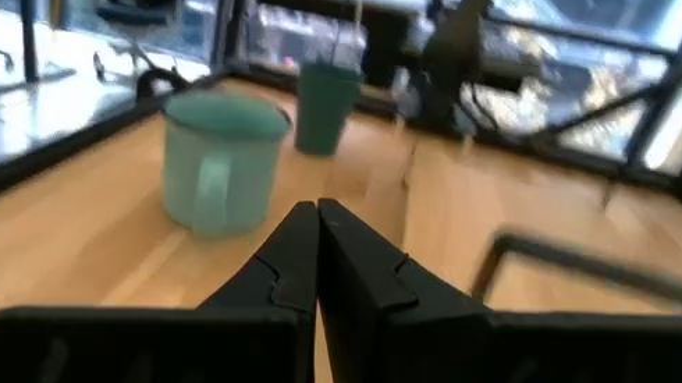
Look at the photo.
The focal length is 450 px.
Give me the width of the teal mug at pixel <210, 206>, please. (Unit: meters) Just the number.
0.092
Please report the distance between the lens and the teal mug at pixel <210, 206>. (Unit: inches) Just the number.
12.9
